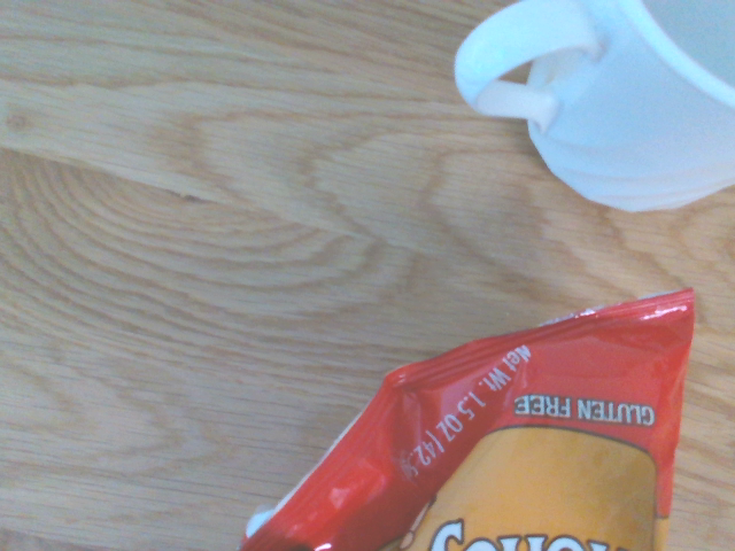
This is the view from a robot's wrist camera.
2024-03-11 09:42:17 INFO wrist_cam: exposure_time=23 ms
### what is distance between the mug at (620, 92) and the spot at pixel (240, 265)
0.108 m

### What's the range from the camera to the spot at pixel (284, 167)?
0.203 m

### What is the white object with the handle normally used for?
It is normally used for holding drinks such as tea or coffee.

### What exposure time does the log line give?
The log line gives an exposure time of 23 ms.

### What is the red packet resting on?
A wooden surface

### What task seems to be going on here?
No task is clearly under way; the items are just sitting there, and nothing is being held or moved.

